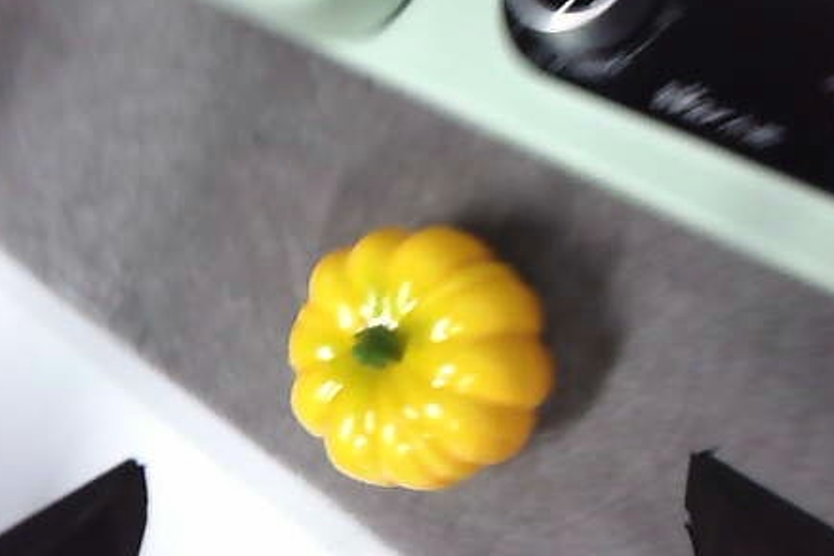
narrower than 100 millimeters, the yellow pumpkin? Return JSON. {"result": true}
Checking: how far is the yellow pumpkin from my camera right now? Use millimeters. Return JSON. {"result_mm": 241}
